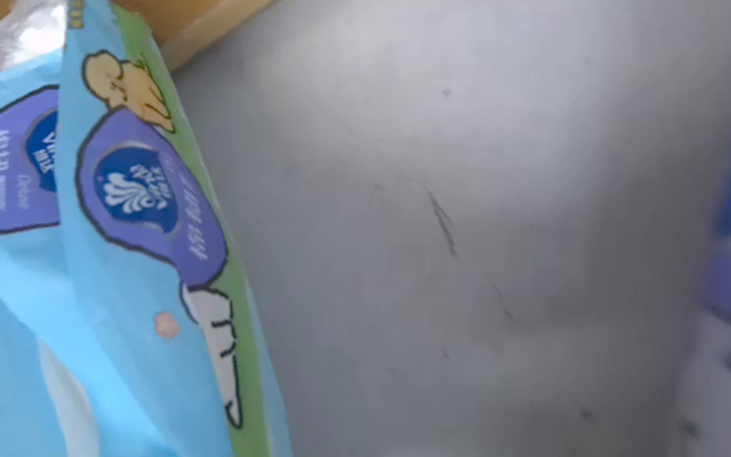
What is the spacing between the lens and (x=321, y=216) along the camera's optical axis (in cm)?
14.5

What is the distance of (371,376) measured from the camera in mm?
133

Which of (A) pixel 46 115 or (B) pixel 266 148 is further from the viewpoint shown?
(B) pixel 266 148

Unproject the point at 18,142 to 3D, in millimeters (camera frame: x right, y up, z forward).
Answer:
(-69, 16, 96)

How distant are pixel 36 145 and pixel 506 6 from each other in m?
0.111

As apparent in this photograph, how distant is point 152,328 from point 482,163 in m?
0.084

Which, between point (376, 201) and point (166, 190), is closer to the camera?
point (166, 190)

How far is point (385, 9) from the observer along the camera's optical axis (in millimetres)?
150

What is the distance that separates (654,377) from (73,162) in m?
0.112

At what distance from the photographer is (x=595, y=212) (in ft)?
0.409

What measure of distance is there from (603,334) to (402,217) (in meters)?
0.046

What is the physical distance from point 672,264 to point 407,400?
57 millimetres

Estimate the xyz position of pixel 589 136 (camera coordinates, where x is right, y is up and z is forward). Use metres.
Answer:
(0.044, 0.018, 0.128)

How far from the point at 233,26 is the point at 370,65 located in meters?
0.043

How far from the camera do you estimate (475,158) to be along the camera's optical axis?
135 mm

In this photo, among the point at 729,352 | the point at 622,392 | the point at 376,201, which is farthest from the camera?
the point at 376,201

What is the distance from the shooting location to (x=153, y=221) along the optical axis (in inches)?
3.54

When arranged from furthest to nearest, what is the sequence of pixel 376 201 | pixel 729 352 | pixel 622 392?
1. pixel 376 201
2. pixel 622 392
3. pixel 729 352

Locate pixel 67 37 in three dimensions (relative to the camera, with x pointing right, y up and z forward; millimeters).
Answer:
(-59, 36, 97)

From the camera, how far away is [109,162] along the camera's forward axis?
90mm

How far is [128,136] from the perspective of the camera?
95 mm

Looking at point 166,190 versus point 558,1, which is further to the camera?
point 558,1

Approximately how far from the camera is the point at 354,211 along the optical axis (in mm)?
142
